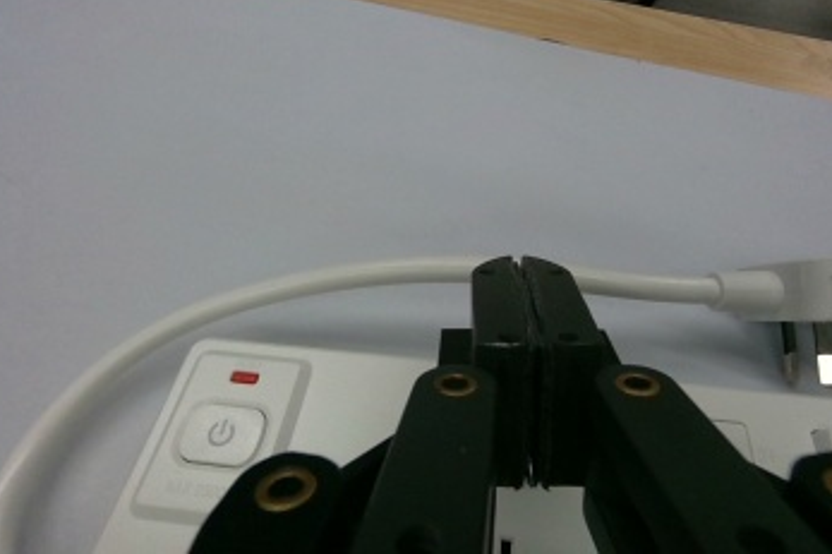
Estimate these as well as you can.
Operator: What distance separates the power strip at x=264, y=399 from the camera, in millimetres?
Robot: 122
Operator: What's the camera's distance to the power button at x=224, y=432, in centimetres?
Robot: 11.7
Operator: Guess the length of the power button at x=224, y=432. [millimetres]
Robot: 18
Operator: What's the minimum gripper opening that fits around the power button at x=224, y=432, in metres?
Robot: 0.013
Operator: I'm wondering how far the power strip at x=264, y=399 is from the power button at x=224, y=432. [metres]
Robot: 0.011
